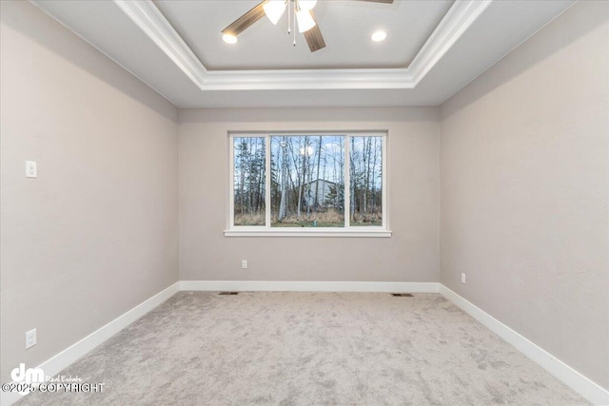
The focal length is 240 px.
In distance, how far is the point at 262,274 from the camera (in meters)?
3.49

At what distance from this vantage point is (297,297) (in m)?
3.23

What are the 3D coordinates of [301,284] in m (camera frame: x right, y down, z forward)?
(-0.05, 1.16, 3.46)

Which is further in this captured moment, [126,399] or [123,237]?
[123,237]

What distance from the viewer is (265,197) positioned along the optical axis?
12.1 ft

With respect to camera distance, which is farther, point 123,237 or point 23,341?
point 123,237

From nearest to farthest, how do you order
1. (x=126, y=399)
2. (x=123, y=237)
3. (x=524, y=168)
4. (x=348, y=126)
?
1. (x=126, y=399)
2. (x=524, y=168)
3. (x=123, y=237)
4. (x=348, y=126)

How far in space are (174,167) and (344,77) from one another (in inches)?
100

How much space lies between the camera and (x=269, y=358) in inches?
77.6

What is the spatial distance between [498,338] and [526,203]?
1.28m

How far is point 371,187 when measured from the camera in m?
3.64

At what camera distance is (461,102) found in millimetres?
2930

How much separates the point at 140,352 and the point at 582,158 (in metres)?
3.65

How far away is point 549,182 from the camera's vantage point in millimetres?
1873

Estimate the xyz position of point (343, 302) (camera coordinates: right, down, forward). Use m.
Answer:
(0.48, 1.25, 3.06)

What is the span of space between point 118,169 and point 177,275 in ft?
5.66

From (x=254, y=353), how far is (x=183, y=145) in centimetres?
289

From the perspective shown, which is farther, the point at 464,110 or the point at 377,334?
the point at 464,110

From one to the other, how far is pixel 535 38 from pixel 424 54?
838mm

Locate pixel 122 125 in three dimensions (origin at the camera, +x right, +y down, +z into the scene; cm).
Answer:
(-186, -79, 249)

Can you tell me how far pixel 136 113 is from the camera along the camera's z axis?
2.68 m

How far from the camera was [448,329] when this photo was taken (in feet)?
7.96

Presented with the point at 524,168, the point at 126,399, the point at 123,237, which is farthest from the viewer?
the point at 123,237
